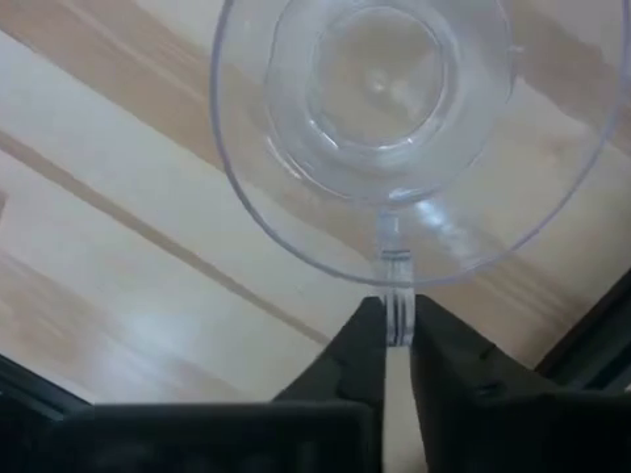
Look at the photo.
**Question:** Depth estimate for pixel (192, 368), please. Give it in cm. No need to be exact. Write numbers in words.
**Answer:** Twenty-one centimetres

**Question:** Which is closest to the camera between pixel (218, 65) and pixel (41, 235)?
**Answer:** Pixel (218, 65)

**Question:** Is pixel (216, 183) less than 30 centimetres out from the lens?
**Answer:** Yes

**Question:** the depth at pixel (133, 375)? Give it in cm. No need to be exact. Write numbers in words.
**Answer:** Twenty-two centimetres

